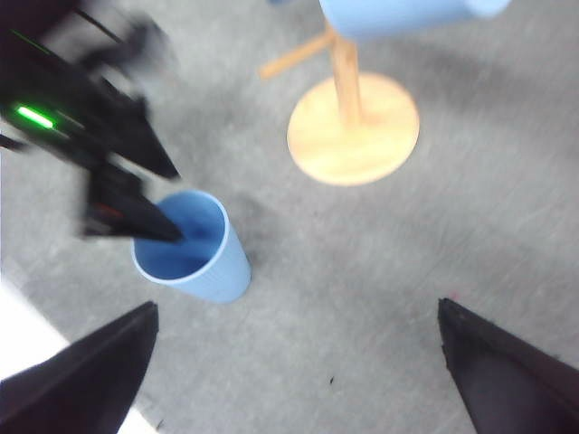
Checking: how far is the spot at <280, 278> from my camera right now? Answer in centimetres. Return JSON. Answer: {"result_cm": 41.4}
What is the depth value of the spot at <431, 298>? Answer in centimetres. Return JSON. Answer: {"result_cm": 37.8}
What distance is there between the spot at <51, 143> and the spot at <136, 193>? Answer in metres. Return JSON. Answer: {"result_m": 0.063}
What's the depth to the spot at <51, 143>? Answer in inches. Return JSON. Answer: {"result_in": 10.7}
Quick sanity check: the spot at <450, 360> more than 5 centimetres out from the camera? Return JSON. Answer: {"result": true}
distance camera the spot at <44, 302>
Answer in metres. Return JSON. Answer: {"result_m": 0.454}
